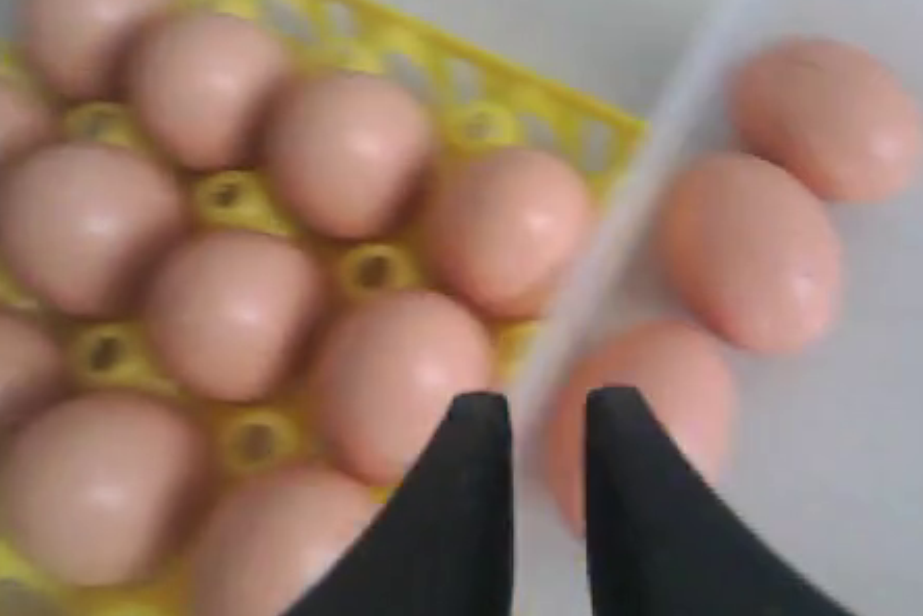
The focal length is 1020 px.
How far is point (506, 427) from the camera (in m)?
0.106
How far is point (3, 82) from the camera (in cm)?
28.0
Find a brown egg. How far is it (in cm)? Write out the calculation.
Pixel: (820, 107)
Edge pixels: (747, 61), (917, 174)
Size in the image = √((917 - 747)² + (174 - 61)²) = 204 px
Actual size ≈ 5.5 cm
Depth = focal length · actual size / size in the image = 1020 · 5.5 / 204 = 27.5 cm
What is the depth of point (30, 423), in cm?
24.2
